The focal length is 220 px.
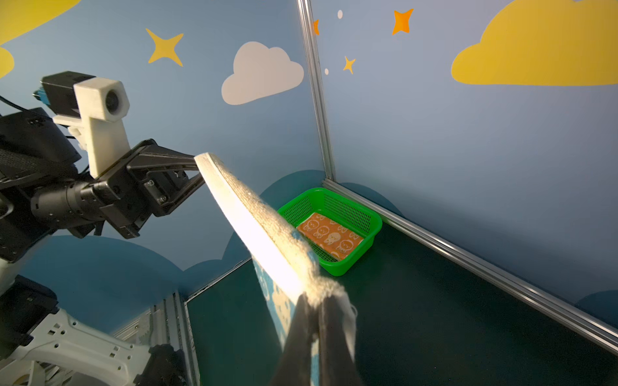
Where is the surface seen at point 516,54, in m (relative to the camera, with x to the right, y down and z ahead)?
(0.365, -0.228, 0.370)

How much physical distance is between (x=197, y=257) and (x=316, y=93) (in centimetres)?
72.3

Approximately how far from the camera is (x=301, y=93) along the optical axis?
0.824 meters

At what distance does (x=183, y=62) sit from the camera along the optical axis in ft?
1.936

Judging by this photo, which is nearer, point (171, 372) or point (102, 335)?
point (102, 335)

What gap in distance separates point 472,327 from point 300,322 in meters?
0.659

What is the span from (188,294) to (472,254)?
945mm

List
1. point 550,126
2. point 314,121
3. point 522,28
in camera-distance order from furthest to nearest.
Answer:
1. point 314,121
2. point 550,126
3. point 522,28

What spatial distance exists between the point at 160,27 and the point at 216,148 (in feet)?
1.054

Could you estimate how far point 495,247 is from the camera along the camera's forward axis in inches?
22.23

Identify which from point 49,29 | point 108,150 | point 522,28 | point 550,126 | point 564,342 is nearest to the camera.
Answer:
point 108,150

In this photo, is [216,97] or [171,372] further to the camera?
[216,97]

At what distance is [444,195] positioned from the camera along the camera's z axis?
24.14 inches

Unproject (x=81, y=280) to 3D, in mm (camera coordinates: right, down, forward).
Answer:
(-640, 228, 635)

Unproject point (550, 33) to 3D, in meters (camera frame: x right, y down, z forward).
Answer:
(0.381, -0.236, 0.329)

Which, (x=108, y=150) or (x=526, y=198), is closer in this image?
(x=108, y=150)

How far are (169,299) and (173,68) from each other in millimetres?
702

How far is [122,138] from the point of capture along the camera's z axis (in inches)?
9.19

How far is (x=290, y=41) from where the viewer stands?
2.404 ft

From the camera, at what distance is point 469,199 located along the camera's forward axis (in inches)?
22.09

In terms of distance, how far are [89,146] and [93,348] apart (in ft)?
1.428

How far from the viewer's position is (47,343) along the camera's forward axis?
15.61 inches

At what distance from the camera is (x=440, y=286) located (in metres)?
0.628
